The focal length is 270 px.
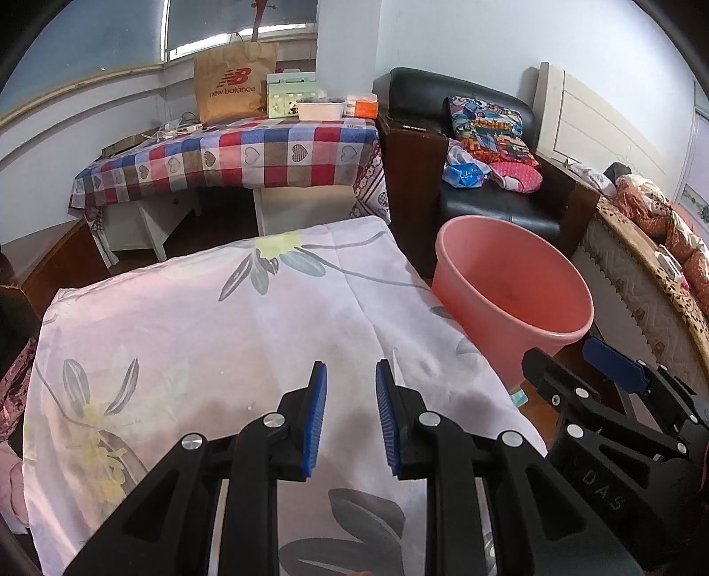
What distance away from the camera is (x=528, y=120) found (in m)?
0.942

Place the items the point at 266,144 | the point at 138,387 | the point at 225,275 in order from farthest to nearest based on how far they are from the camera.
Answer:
the point at 266,144, the point at 225,275, the point at 138,387

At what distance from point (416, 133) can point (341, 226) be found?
1.709 ft

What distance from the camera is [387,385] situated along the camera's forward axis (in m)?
0.101

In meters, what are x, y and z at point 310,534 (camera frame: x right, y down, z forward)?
(-0.027, 0.150, 0.126)

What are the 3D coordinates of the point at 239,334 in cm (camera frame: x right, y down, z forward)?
(-10.3, 3.0, 23.2)

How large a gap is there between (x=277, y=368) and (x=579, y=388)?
0.206m

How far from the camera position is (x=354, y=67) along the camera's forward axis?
3.058ft

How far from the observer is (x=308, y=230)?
12.69 inches

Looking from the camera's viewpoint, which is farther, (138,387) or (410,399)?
(138,387)

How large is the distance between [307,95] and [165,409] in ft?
3.610

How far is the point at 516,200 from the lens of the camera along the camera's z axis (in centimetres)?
84.2

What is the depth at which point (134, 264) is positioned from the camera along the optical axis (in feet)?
3.283

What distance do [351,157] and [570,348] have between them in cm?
107.4

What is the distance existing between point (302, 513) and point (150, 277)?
288 millimetres

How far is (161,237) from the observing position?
0.983 metres

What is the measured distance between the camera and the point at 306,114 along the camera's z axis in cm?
79.7

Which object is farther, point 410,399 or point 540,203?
point 540,203

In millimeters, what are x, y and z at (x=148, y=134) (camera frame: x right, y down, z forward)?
(-929, -761, 803)

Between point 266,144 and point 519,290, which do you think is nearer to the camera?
point 519,290

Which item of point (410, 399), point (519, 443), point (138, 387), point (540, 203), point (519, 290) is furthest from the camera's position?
point (540, 203)

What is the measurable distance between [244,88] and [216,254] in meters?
1.034

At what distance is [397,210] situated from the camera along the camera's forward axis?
2.690 ft
